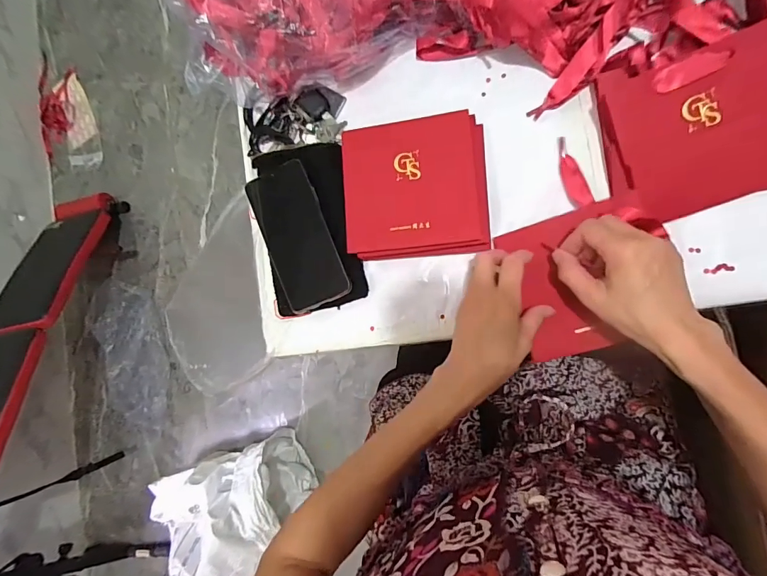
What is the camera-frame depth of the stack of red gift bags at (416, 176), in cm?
43.1
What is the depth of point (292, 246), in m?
0.457
